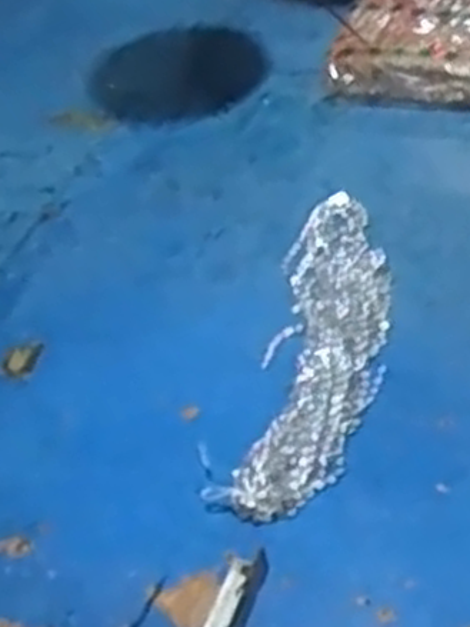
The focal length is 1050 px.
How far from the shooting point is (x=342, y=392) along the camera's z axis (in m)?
0.893

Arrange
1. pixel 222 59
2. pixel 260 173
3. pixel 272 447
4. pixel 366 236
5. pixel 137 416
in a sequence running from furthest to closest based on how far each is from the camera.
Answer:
1. pixel 222 59
2. pixel 260 173
3. pixel 366 236
4. pixel 137 416
5. pixel 272 447

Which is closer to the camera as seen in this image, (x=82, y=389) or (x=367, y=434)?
(x=367, y=434)

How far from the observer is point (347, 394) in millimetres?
890

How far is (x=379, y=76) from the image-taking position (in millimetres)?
1220

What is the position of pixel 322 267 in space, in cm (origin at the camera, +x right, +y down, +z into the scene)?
(8.5, -4.5, 101.8)

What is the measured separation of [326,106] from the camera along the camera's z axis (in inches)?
49.91

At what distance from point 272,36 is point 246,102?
19.4cm

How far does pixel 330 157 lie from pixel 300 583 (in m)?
0.544

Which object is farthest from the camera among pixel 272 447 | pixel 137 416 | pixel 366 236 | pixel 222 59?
pixel 222 59

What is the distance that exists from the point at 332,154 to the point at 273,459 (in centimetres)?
44.5

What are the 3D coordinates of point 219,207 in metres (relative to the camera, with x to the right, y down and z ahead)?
(-0.016, -0.112, 1.106)

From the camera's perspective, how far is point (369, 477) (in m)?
0.821

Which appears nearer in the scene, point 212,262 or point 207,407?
point 207,407

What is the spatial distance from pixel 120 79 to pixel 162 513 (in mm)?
714

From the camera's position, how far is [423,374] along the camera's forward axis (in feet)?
2.950

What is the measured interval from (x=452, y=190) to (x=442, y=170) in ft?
0.120

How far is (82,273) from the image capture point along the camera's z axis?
42.28 inches

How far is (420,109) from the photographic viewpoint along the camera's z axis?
1204 mm

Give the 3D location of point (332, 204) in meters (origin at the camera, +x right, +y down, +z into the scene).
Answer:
(0.101, -0.113, 1.088)

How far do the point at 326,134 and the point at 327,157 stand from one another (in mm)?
39

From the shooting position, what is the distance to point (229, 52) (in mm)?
1386

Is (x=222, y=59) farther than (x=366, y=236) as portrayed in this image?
Yes
